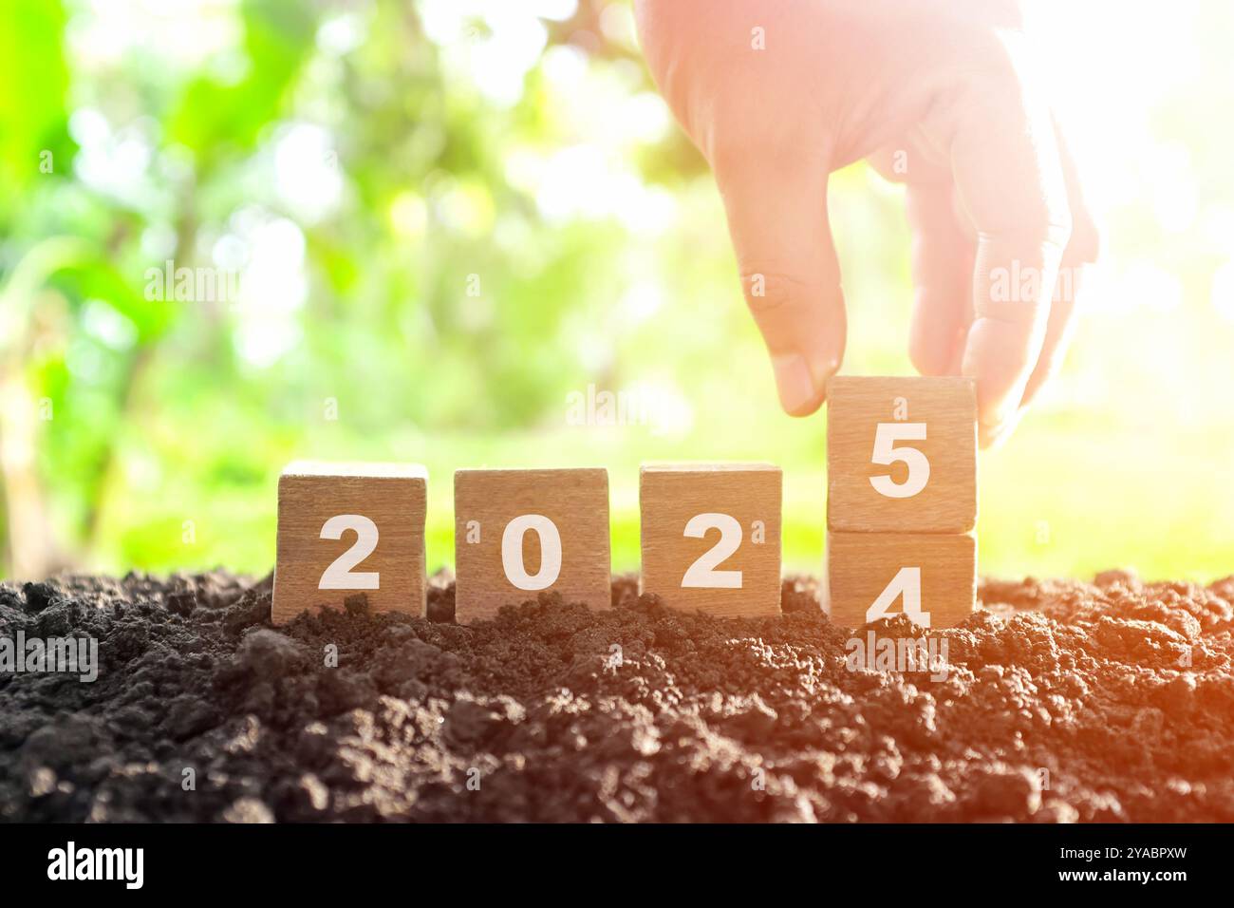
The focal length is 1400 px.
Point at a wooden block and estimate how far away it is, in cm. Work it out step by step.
Location: (350, 538)
Edges: (271, 613), (427, 480)
Apparent span = sqrt((427 - 271)^2 + (613 - 480)^2) = 205 px
Physical span ≈ 4.1 cm
Depth = focal length * physical span / apparent span = 1400 * 4.1 / 205 = 28.0 cm
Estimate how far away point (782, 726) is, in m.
0.235
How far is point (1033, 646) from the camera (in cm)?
26.6
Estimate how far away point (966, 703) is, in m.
0.246
